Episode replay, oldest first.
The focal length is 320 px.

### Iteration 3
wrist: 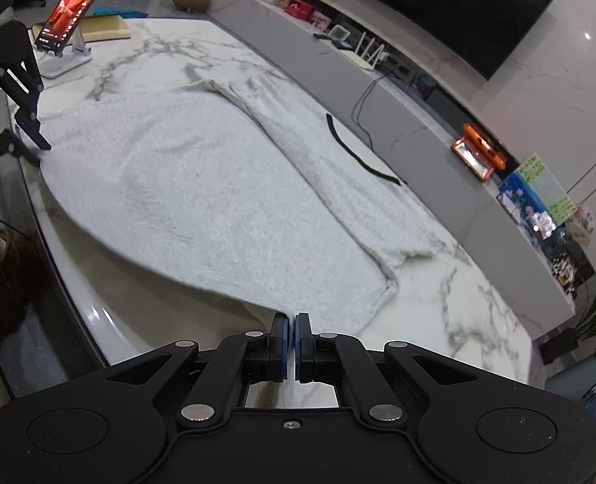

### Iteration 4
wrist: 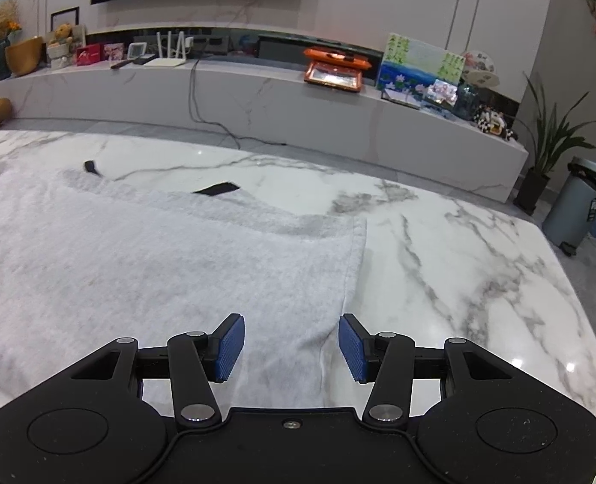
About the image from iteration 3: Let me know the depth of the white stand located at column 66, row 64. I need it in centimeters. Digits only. 34.0
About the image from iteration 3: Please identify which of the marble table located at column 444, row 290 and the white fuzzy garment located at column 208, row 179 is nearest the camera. white fuzzy garment
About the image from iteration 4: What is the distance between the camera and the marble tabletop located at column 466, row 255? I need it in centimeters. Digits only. 30.9
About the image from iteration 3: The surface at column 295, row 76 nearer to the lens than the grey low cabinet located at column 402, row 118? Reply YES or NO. NO
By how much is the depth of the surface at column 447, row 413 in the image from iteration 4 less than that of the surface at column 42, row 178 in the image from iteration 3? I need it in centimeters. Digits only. 18.9
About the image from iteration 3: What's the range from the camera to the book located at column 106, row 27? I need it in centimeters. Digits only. 44.9
